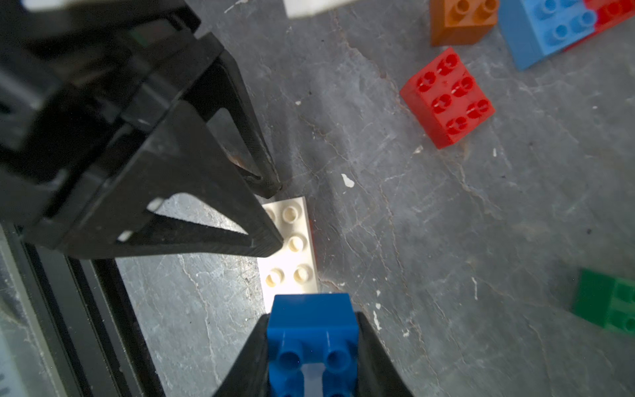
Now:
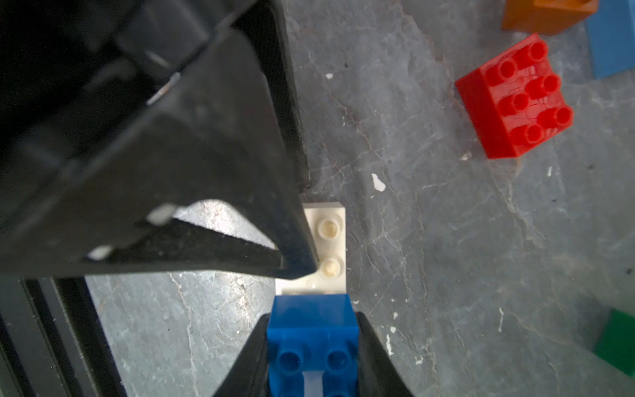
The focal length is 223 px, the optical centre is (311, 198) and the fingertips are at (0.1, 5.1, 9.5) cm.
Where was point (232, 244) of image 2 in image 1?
[214, 232]
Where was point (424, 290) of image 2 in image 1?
[400, 268]
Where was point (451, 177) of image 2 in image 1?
[408, 168]
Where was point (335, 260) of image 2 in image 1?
[298, 238]
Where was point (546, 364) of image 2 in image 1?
[526, 326]
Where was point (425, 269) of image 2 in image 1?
[398, 249]
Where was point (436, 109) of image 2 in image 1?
[387, 115]
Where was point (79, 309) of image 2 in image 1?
[120, 308]
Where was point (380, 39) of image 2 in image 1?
[334, 69]
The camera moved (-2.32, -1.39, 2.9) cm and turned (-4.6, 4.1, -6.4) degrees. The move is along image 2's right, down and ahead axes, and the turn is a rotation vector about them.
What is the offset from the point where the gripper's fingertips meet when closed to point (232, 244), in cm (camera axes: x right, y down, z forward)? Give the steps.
Same point in image 1: (214, 232)
Lens distortion: small
Corrected for the turn = (214, 232) rotated by (4.6, -4.1, 6.4) degrees = (193, 203)
Disparity in y = 203 - 244 = -41 px
Pixels from centre = 203 - 198 = 5 px
Depth = (focal length * move down - pixels from centre * move ahead) / disparity = (223 * (-1.39) - 5 * 2.9) / (-41) = (-309.97 - 14.5) / (-41) = -324.47 / (-41) = 7.9 cm
Right of the camera = (x - centre x) * depth / focal length = (232 - 311) * 7.9 / 223 = -2.8 cm
Down from the camera = (y - centre y) * depth / focal length = (244 - 198) * 7.9 / 223 = 1.6 cm
Offset = (right, down, depth) - fingertips = (-2.8, 1.6, 7.9) - (0.1, 5.1, 9.5) = (-2.9, -3.5, -1.6) cm
Between the fingers? no
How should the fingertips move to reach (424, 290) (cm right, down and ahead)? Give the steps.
Same point in image 1: (400, 268)
Lens distortion: small
Corrected for the turn = (400, 268) rotated by (4.6, -4.1, 6.4) degrees = (373, 255)
Disparity in x = 373 - 424 = -51 px
Pixels from centre = 373 - 311 = 62 px
Depth = (focal length * move right - pixels from centre * move ahead) / disparity = (223 * (-2.32) - 62 * 2.9) / (-51) = (-517.36 - 179.8) / (-51) = -697.16 / (-51) = 13.7 cm
Right of the camera ≈ 7.0 cm
Down from the camera ≈ 5.3 cm
Offset = (right, down, depth) - fingertips = (7.0, 5.3, 13.7) - (0.1, 5.1, 9.5) = (6.9, 0.2, 4.2) cm
Between the fingers? no
